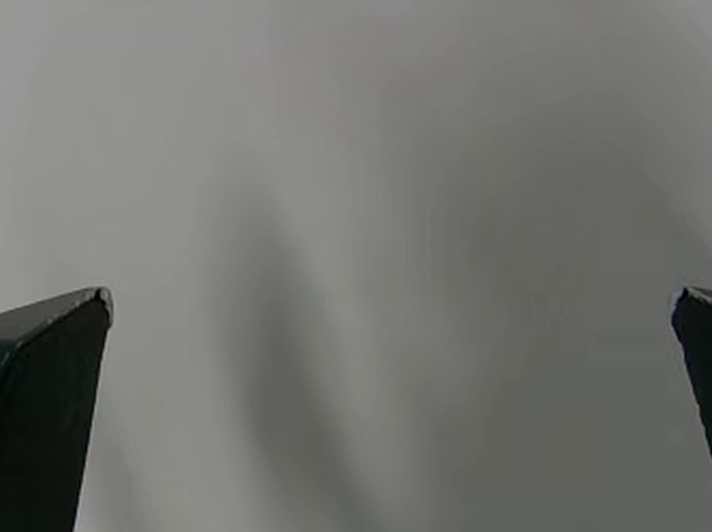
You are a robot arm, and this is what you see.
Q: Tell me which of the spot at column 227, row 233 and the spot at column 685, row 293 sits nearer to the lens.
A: the spot at column 685, row 293
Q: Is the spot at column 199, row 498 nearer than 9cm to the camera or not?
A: nope
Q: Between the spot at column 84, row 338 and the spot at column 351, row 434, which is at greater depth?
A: the spot at column 351, row 434
